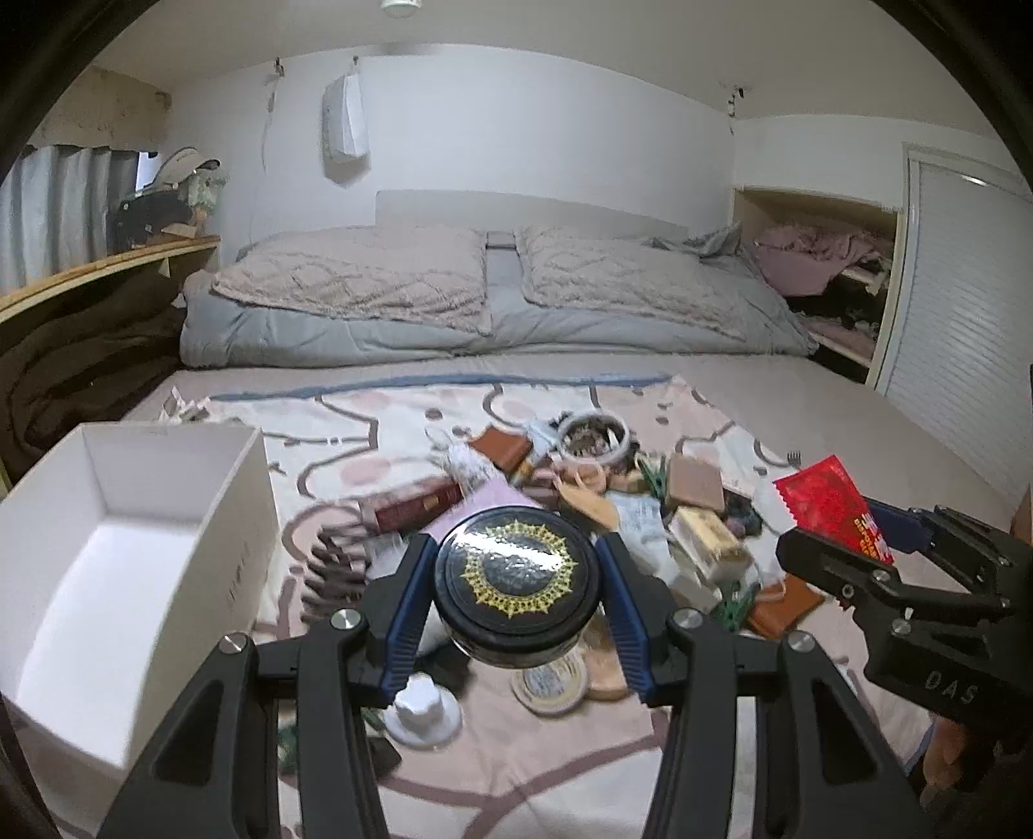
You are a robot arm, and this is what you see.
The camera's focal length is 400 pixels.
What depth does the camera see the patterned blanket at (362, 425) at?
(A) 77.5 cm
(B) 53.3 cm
B

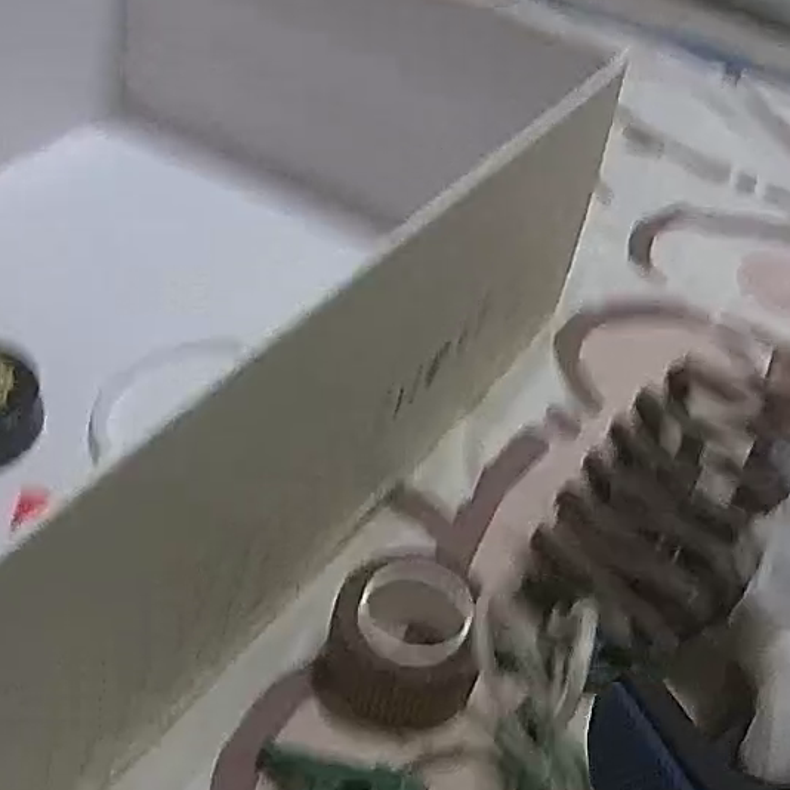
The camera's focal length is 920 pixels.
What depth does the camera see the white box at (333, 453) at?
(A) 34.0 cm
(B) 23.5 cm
B

